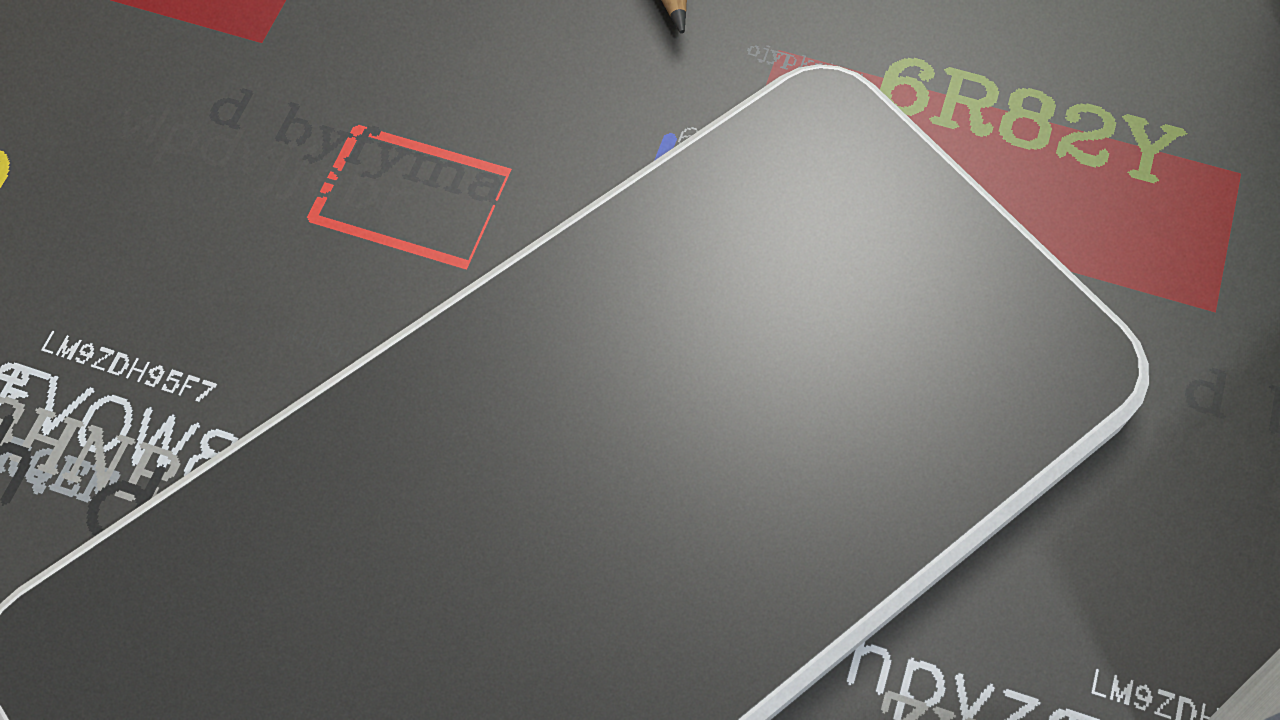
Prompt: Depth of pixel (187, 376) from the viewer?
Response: roughly 20.6 cm

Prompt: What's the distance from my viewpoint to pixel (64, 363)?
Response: roughly 20.7 cm

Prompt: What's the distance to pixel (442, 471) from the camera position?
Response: roughly 19.1 cm

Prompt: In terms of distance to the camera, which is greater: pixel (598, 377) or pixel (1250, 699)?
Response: pixel (598, 377)

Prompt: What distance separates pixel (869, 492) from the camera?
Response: roughly 18.9 cm

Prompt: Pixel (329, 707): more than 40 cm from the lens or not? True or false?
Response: false

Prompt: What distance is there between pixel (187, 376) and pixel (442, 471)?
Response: roughly 4.6 cm

